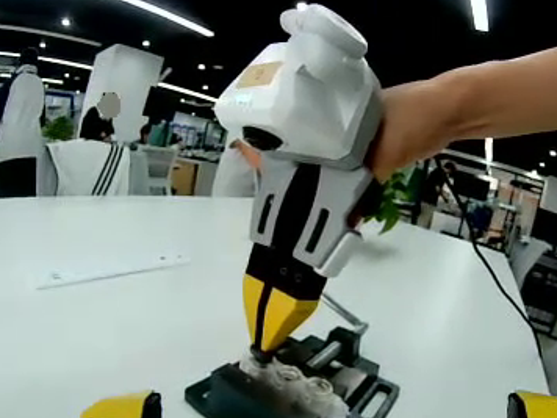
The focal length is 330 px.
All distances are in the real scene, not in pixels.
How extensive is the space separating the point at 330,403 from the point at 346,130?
0.568 feet

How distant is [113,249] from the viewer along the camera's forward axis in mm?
539

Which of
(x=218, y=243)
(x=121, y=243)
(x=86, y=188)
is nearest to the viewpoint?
(x=121, y=243)

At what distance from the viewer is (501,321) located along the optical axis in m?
0.535

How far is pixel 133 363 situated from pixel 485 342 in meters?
0.510

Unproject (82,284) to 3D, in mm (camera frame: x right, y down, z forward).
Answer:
(-279, 92, 396)

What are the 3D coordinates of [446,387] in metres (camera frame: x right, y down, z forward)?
(0.186, 0.198, 0.295)

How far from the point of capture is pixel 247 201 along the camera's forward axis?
4.642ft

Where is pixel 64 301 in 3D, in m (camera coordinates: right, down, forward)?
(-0.272, 0.101, 0.339)

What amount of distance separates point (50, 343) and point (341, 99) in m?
0.331

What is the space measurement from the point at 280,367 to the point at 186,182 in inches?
165.22

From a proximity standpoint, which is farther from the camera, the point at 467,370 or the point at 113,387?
the point at 467,370

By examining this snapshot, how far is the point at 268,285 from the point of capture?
21.3 cm

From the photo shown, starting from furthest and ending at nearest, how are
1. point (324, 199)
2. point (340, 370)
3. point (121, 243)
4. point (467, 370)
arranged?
point (121, 243) > point (467, 370) > point (340, 370) > point (324, 199)

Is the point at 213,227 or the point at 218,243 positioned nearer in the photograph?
the point at 218,243

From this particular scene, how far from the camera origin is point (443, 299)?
611 millimetres

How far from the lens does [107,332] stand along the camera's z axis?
0.991 feet

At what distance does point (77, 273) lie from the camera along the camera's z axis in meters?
0.420

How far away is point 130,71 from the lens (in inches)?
164.25

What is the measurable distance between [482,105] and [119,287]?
0.460 meters

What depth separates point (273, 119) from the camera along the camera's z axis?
0.159 m

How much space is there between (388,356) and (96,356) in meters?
0.332
